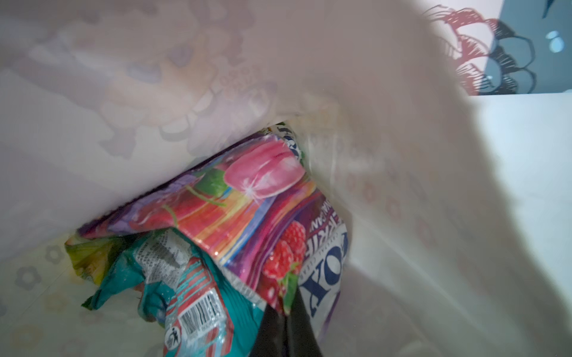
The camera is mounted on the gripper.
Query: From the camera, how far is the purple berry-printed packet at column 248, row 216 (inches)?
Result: I'd estimate 3.4 in.
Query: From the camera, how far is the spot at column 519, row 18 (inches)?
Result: I'd estimate 9.6 in.
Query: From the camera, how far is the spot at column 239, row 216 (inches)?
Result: I'd estimate 3.4 in.
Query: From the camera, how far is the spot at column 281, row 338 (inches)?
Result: I'd estimate 2.5 in.
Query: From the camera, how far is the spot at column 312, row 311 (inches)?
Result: I'd estimate 3.6 in.
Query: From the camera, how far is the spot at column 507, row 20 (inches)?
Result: I'd estimate 9.9 in.
